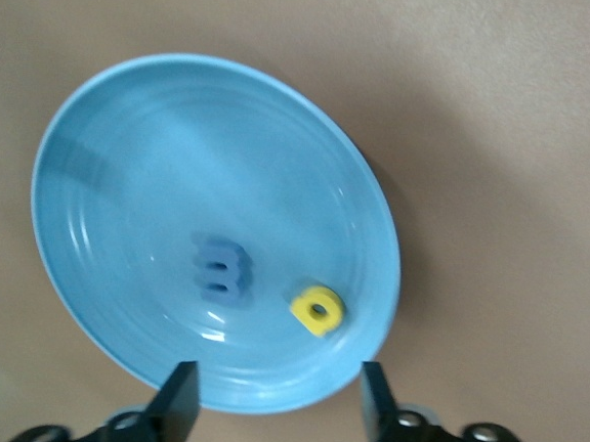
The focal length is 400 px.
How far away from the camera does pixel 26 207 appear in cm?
24.8

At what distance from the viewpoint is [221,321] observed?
0.238 meters

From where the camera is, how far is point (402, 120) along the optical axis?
18.0 centimetres

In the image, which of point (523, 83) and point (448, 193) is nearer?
point (523, 83)

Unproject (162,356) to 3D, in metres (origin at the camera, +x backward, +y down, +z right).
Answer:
(-0.247, 0.085, -0.083)

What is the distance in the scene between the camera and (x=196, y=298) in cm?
23.6

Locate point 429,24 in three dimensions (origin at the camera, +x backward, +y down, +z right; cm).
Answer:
(-16.4, -8.2, 5.6)

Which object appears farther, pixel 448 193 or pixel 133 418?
pixel 448 193

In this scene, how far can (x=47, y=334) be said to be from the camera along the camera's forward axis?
0.940 feet

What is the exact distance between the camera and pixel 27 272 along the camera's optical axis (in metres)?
0.269

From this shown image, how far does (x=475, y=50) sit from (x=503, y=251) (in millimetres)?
94

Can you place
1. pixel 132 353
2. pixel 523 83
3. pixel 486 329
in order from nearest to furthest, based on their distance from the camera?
pixel 523 83 → pixel 486 329 → pixel 132 353

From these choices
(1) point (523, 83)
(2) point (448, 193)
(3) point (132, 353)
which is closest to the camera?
(1) point (523, 83)

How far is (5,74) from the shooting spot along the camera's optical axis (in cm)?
21.8

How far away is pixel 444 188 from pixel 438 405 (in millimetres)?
134

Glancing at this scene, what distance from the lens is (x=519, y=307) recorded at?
199mm

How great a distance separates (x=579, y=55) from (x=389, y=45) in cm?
7.5

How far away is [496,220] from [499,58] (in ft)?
0.236

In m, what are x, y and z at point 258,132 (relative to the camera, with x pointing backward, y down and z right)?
(-0.190, -0.042, -0.017)

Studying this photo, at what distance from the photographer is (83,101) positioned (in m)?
0.186

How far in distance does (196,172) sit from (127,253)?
0.070m

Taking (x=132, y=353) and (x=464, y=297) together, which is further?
(x=132, y=353)

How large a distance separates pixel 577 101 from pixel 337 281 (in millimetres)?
134
